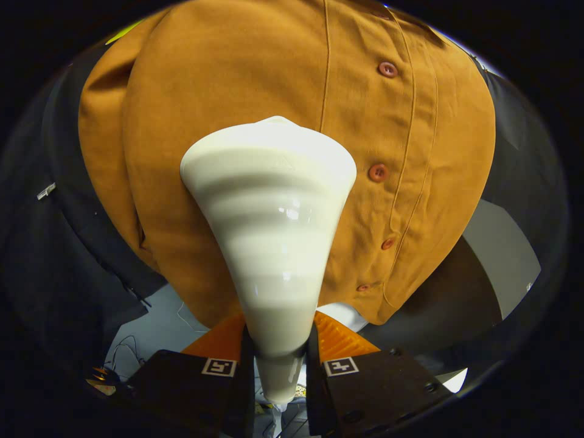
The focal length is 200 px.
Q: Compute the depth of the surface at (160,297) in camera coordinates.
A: It's about 1.005 m away.
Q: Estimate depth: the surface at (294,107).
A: That's 0.104 m.
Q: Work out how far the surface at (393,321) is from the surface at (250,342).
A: Around 0.317 m, point to point.
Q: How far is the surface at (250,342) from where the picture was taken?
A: Estimated at 0.088 m.
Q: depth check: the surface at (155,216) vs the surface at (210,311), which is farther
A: the surface at (210,311)
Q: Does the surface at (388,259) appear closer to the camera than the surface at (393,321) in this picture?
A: yes
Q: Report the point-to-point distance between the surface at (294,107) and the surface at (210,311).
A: Approximately 0.252 m.
